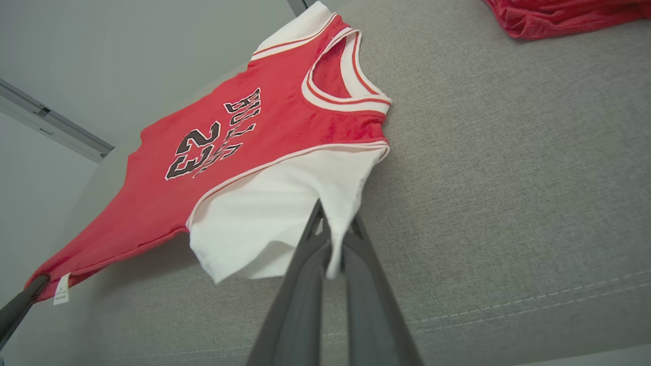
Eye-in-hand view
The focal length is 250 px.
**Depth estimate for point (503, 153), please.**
176 mm

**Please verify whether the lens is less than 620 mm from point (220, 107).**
yes

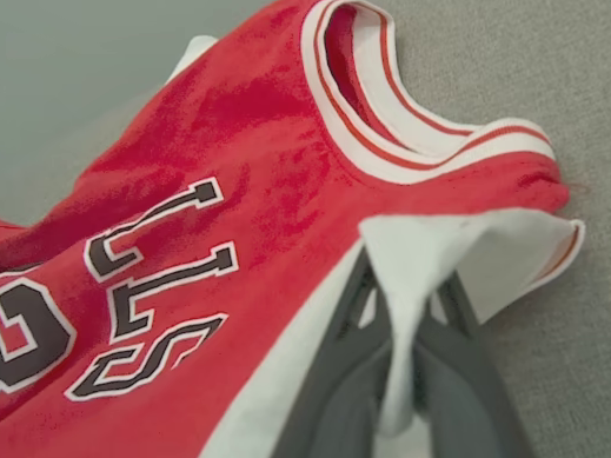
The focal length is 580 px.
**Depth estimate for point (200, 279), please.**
261 mm

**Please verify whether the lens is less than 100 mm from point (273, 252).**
no

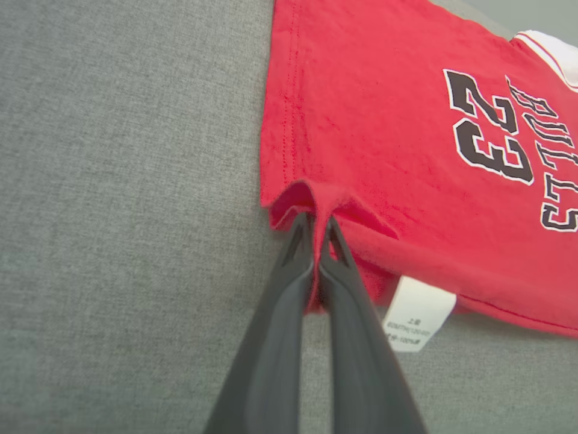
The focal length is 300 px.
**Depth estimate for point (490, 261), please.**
183 mm

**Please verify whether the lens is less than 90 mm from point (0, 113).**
no

